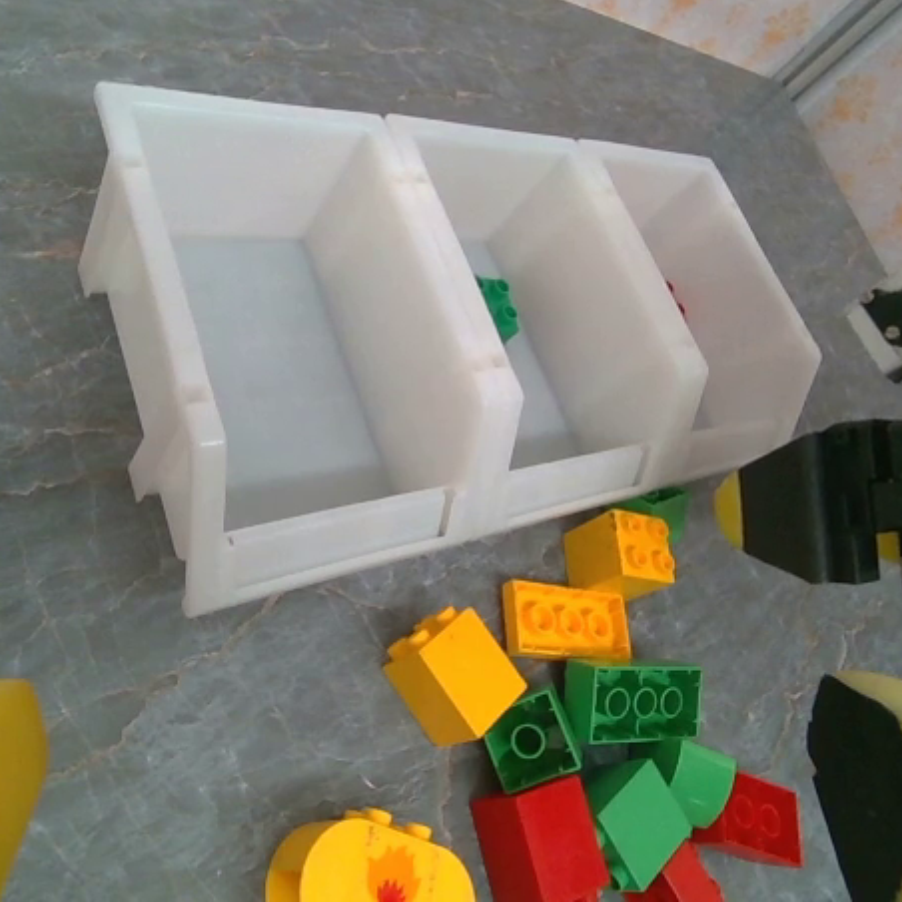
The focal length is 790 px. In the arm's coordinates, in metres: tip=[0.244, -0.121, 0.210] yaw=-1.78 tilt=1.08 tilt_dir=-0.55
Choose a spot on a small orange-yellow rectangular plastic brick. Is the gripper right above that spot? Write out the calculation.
Small orange-yellow rectangular plastic brick: at (551, 621)
Going straight down, the gripper lands at: (96, 822)
Offset right in the image ≈ 0.173 m
Offset up in the image ≈ 0.083 m
Image right, in the arm's axes = (cos(yaw), sin(yaw)) = (cos(-1.78), sin(-1.78)) = (-0.208, -0.978)
Image up, in the arm's axes = (-sin(yaw), cos(yaw)) = (0.978, -0.208)
Move = offset right × image right + offset up × image up = 0.173 × (-0.208, -0.978) + 0.083 × (0.978, -0.208) = (0.045, -0.186) m
New position = tip + move = (0.244, -0.121) + (0.045, -0.186) = (0.289, -0.307) m
Length of the move = √(0.045² + (-0.186)²) = 0.191 m
Lined up (within 0.02 m)? 0.191 ≥ 0.02, so no
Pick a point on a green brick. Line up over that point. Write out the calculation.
Green brick: at (617, 703)
Going straight down, the gripper lands at: (96, 822)
Offset right in the image ≈ 0.199 m
Offset up in the image ≈ 0.049 m
Image right, in the arm's axes = (cos(yaw), sin(yaw)) = (cos(-1.78), sin(-1.78)) = (-0.208, -0.978)
Image up, in the arm's axes = (-sin(yaw), cos(yaw)) = (0.978, -0.208)
Move = offset right × image right + offset up × image up = 0.199 × (-0.208, -0.978) + 0.049 × (0.978, -0.208) = (0.007, -0.205) m
New position = tip + move = (0.244, -0.121) + (0.007, -0.205) = (0.251, -0.326) m
Length of the move = √(0.007² + (-0.205)²) = 0.205 m
Lined up before moving (within 0.02 m)? 0.205 ≥ 0.02, so no
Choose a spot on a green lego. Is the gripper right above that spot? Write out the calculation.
Green lego: at (533, 751)
Going straight down, the gripper lands at: (96, 822)
Offset right in the image ≈ 0.157 m
Offset up in the image ≈ 0.028 m
Image right, in the arm's axes = (cos(yaw), sin(yaw)) = (cos(-1.78), sin(-1.78)) = (-0.208, -0.978)
Image up, in the arm's axes = (-sin(yaw), cos(yaw)) = (0.978, -0.208)
Move = offset right × image right + offset up × image up = 0.157 × (-0.208, -0.978) + 0.028 × (0.978, -0.208) = (-0.005, -0.159) m
New position = tip + move = (0.244, -0.121) + (-0.005, -0.159) = (0.239, -0.280) m
Length of the move = √((-0.005)² + (-0.159)²) = 0.159 m
Lined up (within 0.02 m)? 0.159 ≥ 0.02, so no
